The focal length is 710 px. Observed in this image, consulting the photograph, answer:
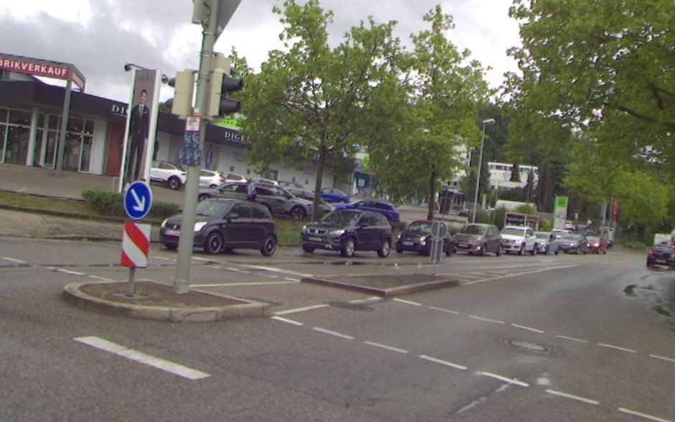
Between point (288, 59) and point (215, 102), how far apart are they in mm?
19809

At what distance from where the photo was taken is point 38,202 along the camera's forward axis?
79.8 ft

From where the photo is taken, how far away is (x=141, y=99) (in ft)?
92.0

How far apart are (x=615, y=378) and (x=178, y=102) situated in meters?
6.26

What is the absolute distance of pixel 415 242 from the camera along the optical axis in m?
30.4

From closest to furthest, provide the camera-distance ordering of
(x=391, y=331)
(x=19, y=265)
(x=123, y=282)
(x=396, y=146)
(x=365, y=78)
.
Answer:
(x=391, y=331) → (x=123, y=282) → (x=19, y=265) → (x=365, y=78) → (x=396, y=146)

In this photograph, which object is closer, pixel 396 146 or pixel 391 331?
pixel 391 331

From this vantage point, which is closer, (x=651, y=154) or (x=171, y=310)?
(x=171, y=310)

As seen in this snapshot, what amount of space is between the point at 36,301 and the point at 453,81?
102 feet

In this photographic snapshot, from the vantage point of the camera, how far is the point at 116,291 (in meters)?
8.54

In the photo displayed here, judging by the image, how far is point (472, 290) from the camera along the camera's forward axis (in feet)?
54.1

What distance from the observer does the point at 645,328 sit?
46.3 feet

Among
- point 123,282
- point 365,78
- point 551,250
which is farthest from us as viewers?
point 551,250

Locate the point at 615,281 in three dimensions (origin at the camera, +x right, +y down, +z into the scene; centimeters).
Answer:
(1105, 268, 2792)

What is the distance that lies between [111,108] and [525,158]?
2755 cm

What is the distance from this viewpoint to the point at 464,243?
3533 cm

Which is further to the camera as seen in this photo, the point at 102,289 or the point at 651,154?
the point at 651,154

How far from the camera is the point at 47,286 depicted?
9072 millimetres

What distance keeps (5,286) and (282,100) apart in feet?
68.7

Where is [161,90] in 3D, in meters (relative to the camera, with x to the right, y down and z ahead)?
(-6.86, -4.53, 27.63)

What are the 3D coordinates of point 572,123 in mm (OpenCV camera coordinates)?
(7214, -2608, 21581)

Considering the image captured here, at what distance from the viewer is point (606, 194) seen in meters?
72.1

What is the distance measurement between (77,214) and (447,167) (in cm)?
1811
